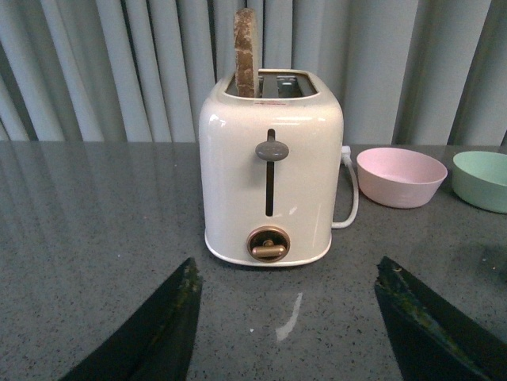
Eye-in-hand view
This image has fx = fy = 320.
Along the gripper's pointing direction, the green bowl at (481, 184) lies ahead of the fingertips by 27.2 cm.
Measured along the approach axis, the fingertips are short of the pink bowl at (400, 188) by 26.3 cm.
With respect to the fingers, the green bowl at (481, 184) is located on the right.
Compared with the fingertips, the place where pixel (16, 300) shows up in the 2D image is lower.
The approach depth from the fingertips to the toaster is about 13.1 cm.
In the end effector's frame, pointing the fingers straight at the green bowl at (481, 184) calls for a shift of 28.0 cm right and 11.7 cm down.
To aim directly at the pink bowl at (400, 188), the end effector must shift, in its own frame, down.
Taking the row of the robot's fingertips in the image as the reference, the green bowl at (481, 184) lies above it.
